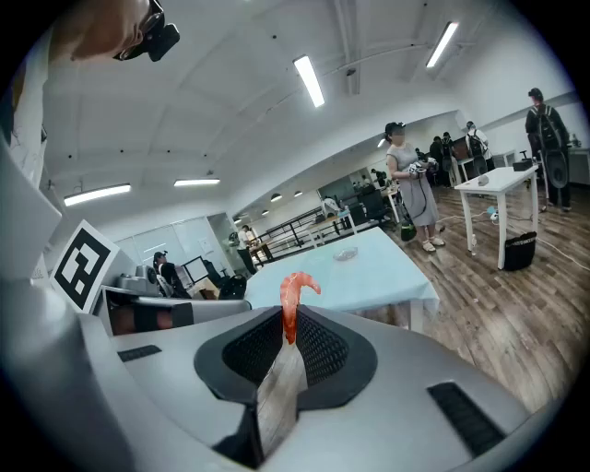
Q1. What's the 3D distance the surface at 241,205 to the surface at 184,171 (centimetres)?
A1. 197 cm

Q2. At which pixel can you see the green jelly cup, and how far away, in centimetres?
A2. not in view

Q3. How far into the scene is the surface at 310,150, counting from the camera (centimetres)?
A3. 322 cm

Q4. Find the shrimp. Give the pixel, then the depth in centimetres.
A4. 293,298, 11 cm

